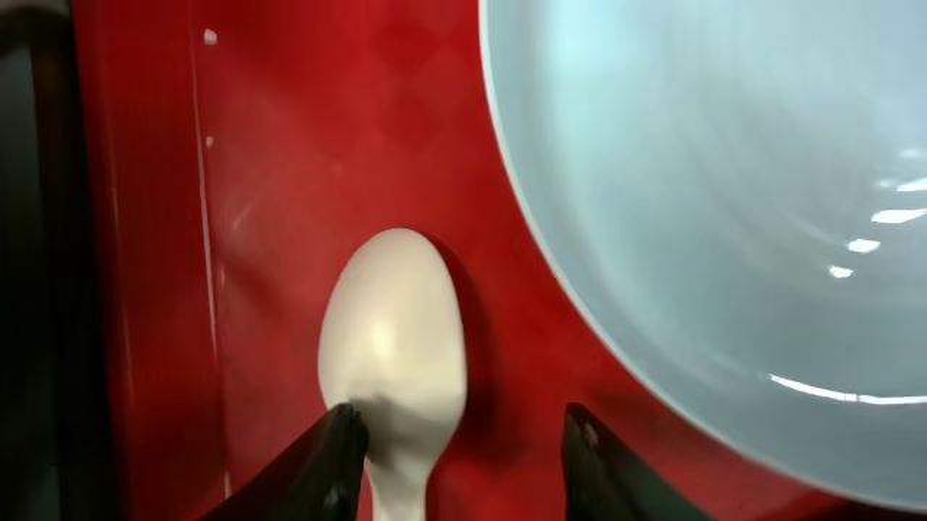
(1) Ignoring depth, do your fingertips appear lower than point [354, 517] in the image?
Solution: No.
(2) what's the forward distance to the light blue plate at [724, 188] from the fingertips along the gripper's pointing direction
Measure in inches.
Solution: Roughly 1.2 in ahead of the tips.
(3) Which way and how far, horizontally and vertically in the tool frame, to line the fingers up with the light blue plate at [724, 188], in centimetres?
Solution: You'd move 5.9 cm to the right and 4.1 cm up.
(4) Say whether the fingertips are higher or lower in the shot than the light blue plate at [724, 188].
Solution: In the shot, the fingertips appear lower than the light blue plate at [724, 188].
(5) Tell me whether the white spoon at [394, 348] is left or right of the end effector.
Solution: Pretty sure it's left.
